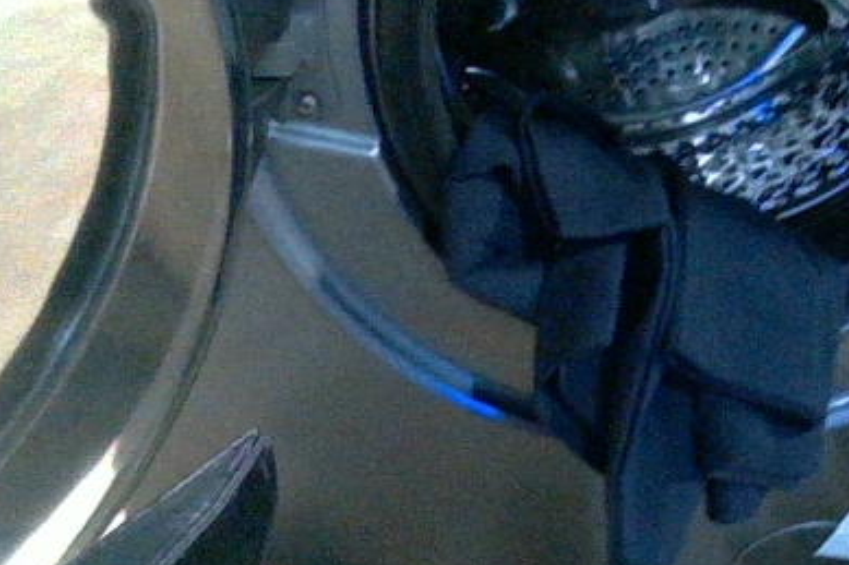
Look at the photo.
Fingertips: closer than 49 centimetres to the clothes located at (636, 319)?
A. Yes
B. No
A.
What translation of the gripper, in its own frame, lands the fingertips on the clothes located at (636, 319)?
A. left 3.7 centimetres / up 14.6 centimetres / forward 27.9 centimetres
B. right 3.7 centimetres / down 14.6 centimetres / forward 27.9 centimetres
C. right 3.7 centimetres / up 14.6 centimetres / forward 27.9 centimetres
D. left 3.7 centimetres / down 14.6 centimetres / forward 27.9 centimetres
B.
